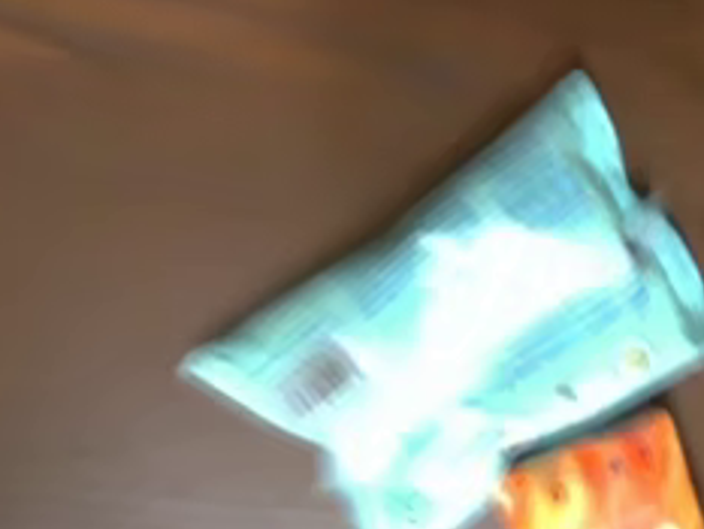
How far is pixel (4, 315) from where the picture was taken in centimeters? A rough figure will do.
29
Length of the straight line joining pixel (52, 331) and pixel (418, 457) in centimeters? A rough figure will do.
11
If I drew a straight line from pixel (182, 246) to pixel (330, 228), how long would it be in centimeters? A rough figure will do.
4
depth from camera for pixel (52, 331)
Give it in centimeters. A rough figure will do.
29
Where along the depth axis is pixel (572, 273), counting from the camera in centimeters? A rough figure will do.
26
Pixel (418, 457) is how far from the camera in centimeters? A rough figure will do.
26
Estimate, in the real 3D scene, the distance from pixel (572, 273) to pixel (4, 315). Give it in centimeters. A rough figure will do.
16
